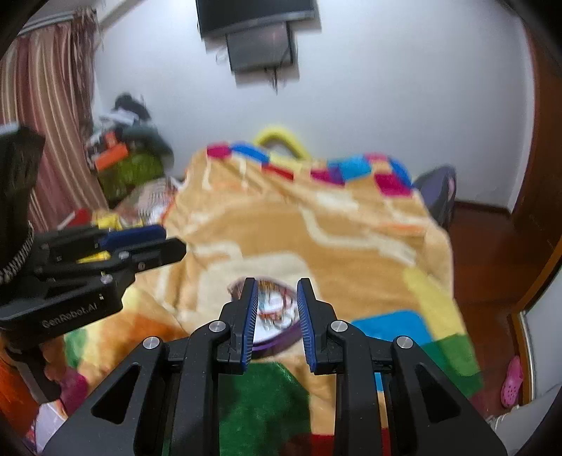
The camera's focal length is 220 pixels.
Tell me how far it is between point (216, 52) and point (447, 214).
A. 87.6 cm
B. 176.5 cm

B

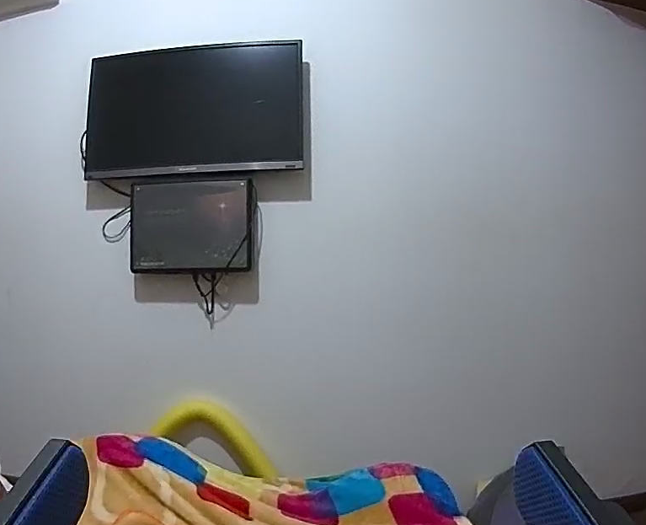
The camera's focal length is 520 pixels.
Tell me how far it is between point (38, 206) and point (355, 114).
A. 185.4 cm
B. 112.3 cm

B

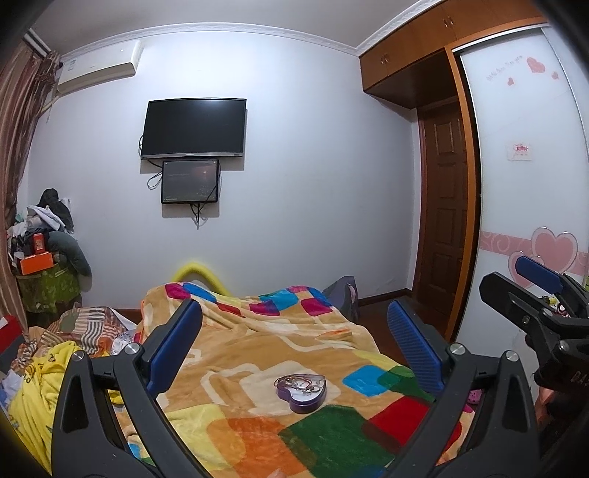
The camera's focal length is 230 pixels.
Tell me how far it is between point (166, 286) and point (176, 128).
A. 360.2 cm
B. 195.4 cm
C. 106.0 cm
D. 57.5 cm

C

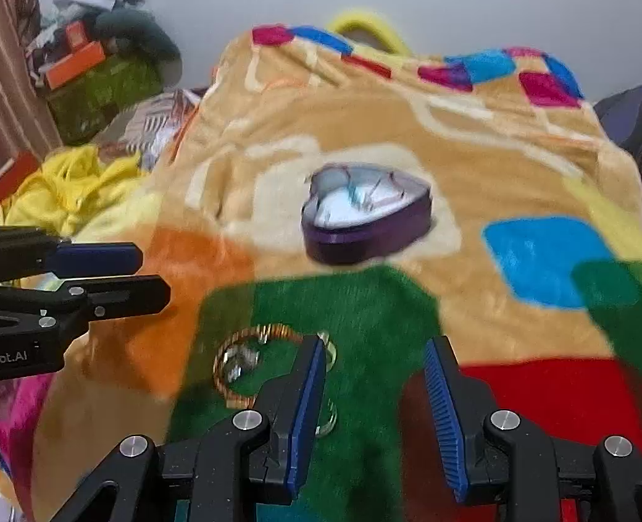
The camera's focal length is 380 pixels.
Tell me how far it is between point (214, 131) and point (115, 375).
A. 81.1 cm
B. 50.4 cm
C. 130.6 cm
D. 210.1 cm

B

